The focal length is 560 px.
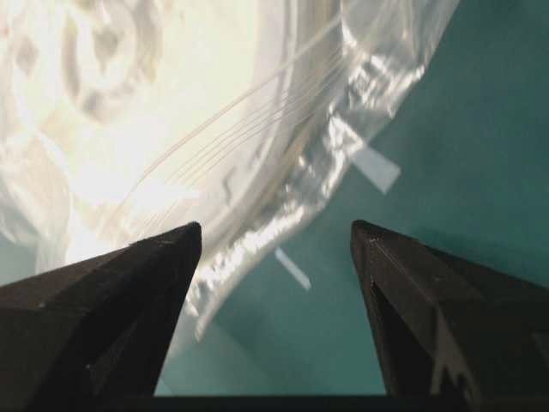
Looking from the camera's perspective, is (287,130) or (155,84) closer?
(287,130)

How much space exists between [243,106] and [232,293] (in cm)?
6.7

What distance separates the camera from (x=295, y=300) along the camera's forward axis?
18.9cm

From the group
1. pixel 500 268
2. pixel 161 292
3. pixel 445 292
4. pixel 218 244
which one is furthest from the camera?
pixel 218 244

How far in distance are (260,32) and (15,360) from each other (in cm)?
13.4

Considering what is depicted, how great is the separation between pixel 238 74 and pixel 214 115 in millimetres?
17

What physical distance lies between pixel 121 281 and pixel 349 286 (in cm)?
9.0

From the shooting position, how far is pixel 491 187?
152 mm

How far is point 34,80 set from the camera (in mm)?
248

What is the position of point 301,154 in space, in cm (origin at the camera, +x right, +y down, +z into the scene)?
(1.0, -1.9, 18.2)

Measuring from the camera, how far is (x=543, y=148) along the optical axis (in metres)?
0.145

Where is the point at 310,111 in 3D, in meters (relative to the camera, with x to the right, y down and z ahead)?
(0.013, -0.033, 0.177)

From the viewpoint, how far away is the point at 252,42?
7.22 inches

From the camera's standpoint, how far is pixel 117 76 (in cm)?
22.0

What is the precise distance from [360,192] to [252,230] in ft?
0.140

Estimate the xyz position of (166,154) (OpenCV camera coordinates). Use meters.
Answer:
(-0.039, -0.022, 0.208)

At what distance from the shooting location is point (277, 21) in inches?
6.99

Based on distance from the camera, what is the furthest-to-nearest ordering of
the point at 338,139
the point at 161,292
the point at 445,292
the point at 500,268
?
the point at 338,139 > the point at 500,268 > the point at 161,292 > the point at 445,292

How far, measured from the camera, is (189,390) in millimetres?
217

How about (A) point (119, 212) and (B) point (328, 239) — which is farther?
(A) point (119, 212)

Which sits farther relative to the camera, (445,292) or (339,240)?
(339,240)

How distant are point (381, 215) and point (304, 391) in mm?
67

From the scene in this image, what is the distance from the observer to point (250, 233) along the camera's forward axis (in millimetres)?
196
